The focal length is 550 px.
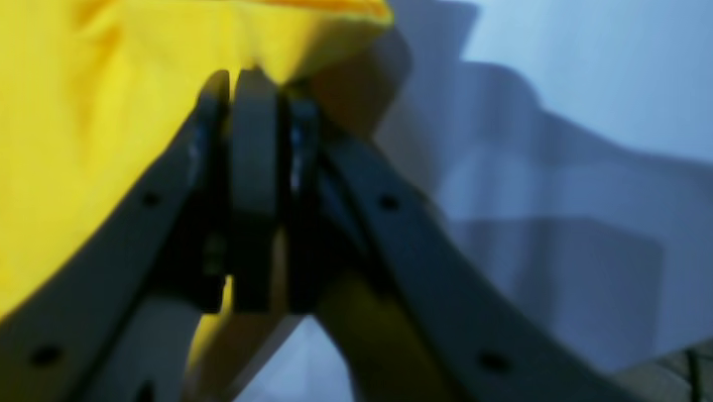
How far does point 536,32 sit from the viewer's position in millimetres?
118

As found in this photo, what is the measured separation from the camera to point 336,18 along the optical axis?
0.375 feet

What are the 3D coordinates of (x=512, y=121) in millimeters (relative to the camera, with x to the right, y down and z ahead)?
(33, -18, 127)

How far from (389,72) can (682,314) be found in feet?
0.267

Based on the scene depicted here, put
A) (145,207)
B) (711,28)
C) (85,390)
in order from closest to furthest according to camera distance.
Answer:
(85,390) → (145,207) → (711,28)

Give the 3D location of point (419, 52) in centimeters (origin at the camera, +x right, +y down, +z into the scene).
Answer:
(1.4, -3.4, 12.8)

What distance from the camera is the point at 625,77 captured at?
11.6 cm

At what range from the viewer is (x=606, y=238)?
0.430 feet

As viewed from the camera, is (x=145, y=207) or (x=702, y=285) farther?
(x=702, y=285)

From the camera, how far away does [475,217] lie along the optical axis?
14.0cm

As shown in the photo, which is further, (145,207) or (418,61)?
(418,61)

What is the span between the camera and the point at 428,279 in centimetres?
7.1

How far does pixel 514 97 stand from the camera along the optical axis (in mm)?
125

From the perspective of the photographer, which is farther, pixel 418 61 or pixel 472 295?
pixel 418 61

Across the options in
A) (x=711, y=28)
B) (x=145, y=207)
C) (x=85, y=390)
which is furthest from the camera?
(x=711, y=28)

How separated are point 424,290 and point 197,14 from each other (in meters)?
0.092

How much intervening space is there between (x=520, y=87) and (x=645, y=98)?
0.023 m

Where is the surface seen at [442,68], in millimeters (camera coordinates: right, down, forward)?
(19, -30, 128)

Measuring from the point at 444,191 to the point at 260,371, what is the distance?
102 millimetres

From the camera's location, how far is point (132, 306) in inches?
2.45

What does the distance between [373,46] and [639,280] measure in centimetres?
7.7

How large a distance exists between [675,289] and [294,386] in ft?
0.387

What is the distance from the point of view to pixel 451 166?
0.450 feet
